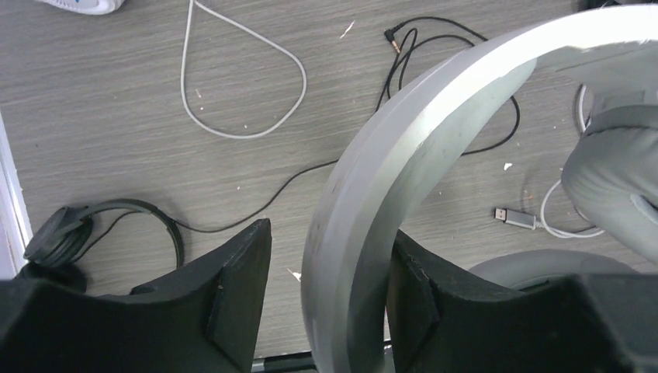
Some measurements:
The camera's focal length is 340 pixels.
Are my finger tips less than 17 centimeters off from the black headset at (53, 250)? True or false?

false

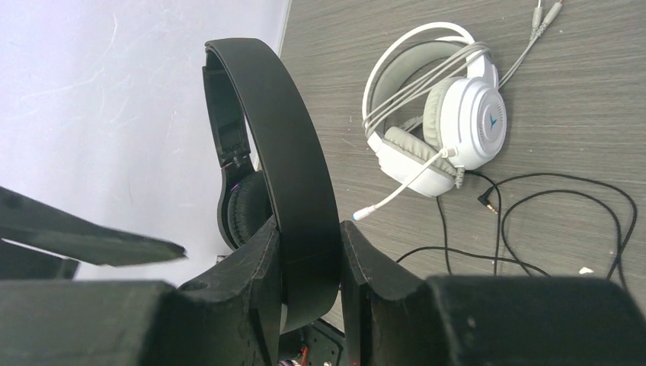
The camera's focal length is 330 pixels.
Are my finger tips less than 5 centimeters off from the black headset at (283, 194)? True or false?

true

